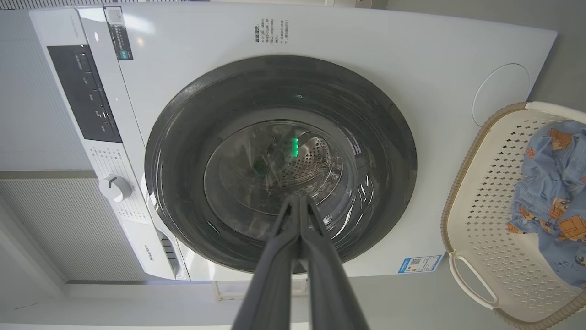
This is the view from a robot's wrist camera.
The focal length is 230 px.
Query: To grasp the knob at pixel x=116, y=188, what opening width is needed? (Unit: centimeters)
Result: 5.0cm.
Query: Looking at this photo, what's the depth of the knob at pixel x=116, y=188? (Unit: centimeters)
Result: 39.7cm.
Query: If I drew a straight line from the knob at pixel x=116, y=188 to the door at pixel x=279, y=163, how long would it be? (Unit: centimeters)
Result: 29.8cm.
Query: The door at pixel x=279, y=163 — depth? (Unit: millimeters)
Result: 451mm.
